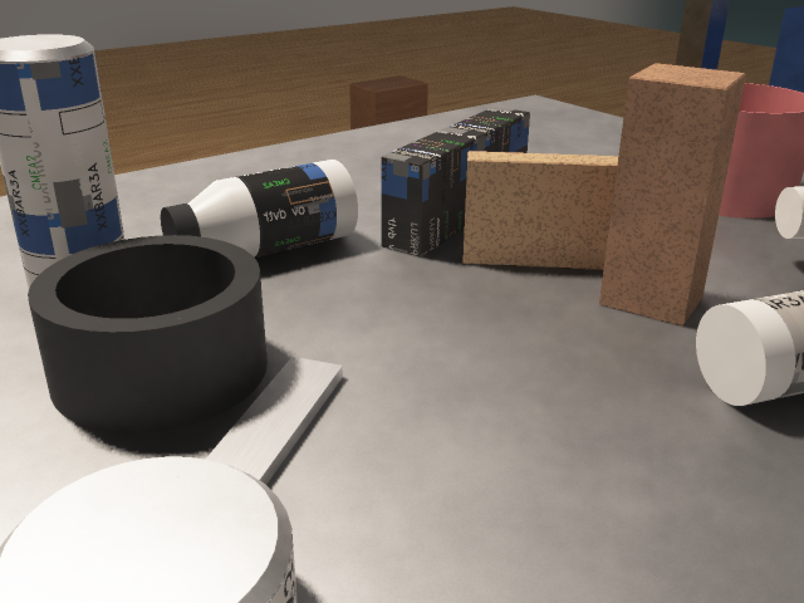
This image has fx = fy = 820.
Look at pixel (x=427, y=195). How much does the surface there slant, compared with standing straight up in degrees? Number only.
0
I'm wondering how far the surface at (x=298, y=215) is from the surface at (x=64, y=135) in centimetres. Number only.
13.7
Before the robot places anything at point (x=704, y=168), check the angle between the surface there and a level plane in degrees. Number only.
90
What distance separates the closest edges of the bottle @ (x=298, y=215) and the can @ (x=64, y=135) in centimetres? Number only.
2.5
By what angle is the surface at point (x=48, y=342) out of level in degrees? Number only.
89
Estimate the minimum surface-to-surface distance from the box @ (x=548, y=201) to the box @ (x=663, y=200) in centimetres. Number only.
1.1
